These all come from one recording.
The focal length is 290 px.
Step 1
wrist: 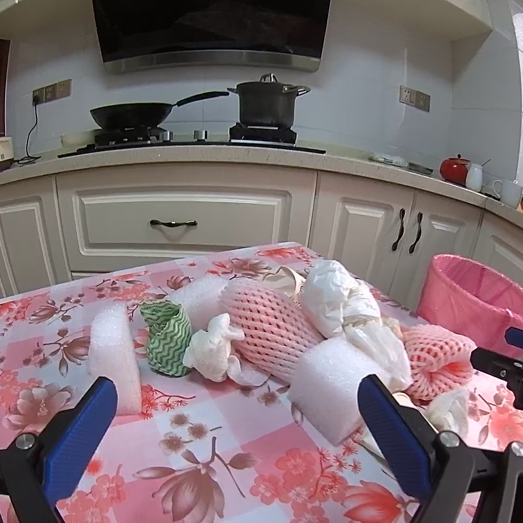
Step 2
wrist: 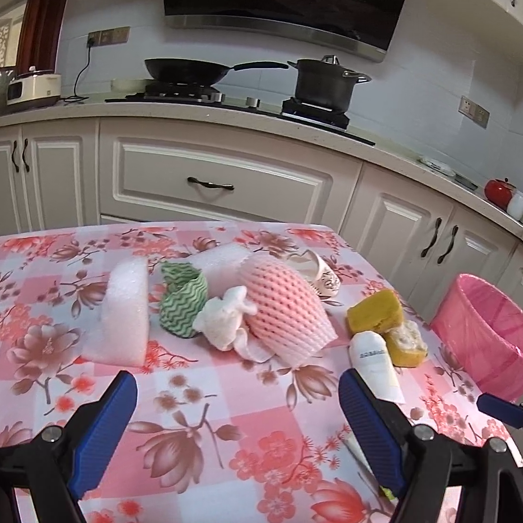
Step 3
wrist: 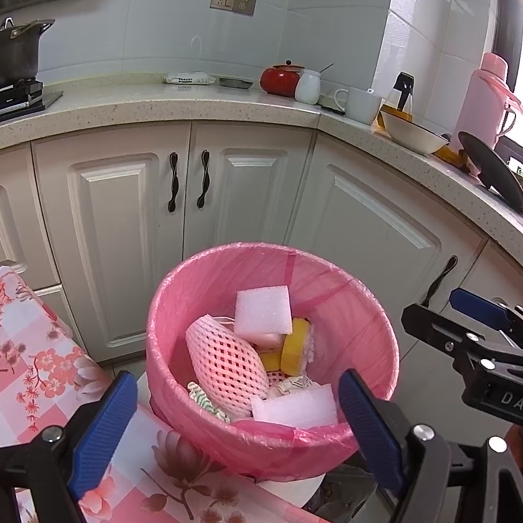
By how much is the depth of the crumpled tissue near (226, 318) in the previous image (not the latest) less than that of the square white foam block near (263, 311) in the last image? 2.2 in
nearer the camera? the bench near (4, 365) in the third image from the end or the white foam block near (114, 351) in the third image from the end the white foam block
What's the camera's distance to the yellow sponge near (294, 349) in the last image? 13.3 in
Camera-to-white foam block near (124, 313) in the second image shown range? 8.6 in
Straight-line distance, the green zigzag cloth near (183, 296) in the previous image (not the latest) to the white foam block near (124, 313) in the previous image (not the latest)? 2.5 in
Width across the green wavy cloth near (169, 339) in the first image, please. 1.7 in
